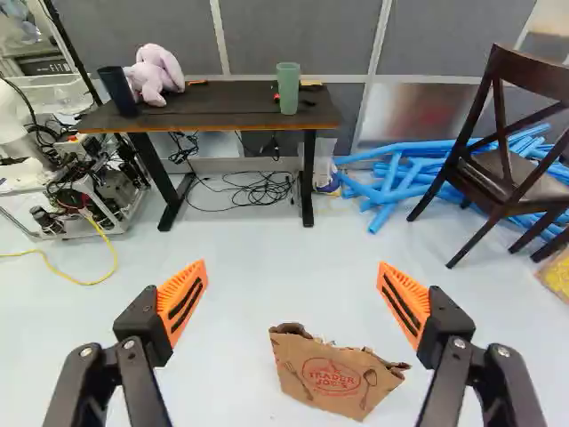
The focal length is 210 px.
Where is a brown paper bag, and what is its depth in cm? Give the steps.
Location: (336, 376)
Endpoints: (273, 353), (387, 393)
Apparent span = sqrt((387 - 273)^2 + (393 - 353)^2) = 121 px
Physical span: about 33.4 cm
Distance = focal length * physical span / apparent span = 210 * 33.4 / 121 = 58.0 cm
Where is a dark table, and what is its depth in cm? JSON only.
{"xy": [222, 105], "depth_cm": 95.8}
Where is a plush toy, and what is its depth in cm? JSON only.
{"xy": [153, 75], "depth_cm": 89.0}
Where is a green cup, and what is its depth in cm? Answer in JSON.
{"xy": [288, 86], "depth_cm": 80.2}
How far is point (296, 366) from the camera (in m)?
0.645
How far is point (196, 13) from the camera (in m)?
1.012
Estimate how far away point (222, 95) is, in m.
1.046
